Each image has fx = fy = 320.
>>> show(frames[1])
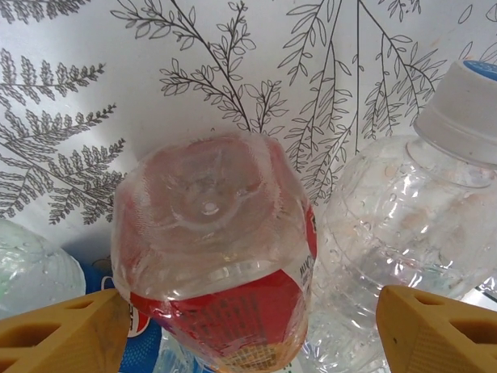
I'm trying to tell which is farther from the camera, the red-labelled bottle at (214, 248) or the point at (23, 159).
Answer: The point at (23, 159).
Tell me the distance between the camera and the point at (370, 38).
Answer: Approximately 0.107 meters.
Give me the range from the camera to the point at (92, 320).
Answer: Approximately 0.074 meters.
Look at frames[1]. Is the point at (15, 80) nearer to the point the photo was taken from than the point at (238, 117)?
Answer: Yep.
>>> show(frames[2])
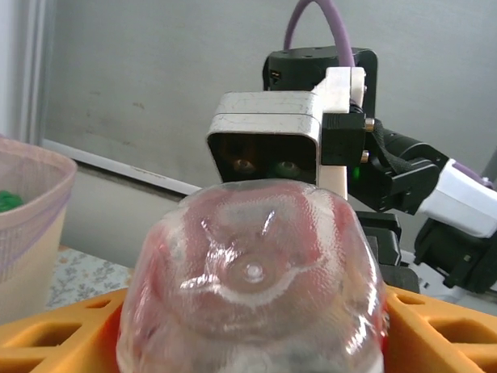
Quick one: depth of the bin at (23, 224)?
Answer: Approximately 0.359 meters.
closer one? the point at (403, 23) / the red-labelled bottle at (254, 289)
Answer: The red-labelled bottle at (254, 289).
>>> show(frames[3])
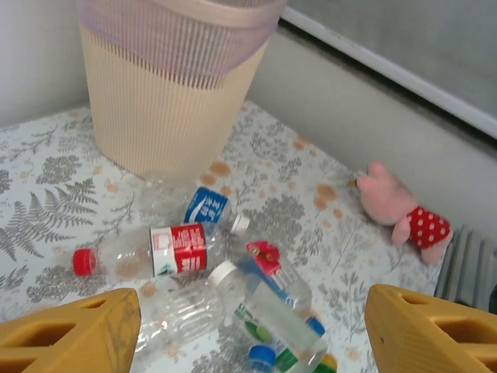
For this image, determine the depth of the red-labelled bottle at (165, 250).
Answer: Approximately 0.380 meters.
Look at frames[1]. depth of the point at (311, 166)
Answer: Approximately 0.140 meters.
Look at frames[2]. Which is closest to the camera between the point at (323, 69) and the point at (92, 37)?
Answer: The point at (323, 69).
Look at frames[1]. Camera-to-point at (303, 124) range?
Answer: Approximately 0.124 meters.
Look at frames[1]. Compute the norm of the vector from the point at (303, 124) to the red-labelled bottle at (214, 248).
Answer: Approximately 0.066 meters.
